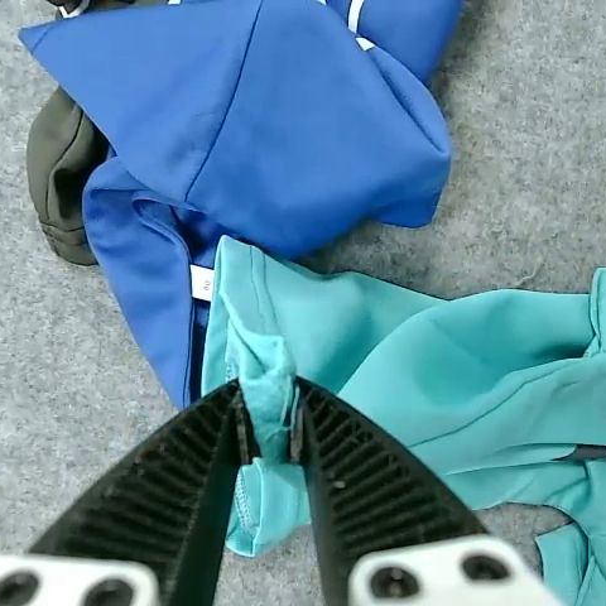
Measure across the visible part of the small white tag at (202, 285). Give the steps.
Actual size ≈ 1.4 cm
Endpoints: (202, 267), (202, 299)
Size in the image = 299 - 267 = 32 px
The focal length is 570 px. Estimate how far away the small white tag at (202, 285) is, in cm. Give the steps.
Depth = focal length * actual size / size in the image = 570 * 1.4 / 32 = 24.9 cm
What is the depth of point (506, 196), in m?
0.268
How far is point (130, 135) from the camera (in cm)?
22.5
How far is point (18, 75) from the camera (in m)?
0.268
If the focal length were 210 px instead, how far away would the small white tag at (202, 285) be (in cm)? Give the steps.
Depth = focal length * actual size / size in the image = 210 * 1.4 / 32 = 9.2 cm
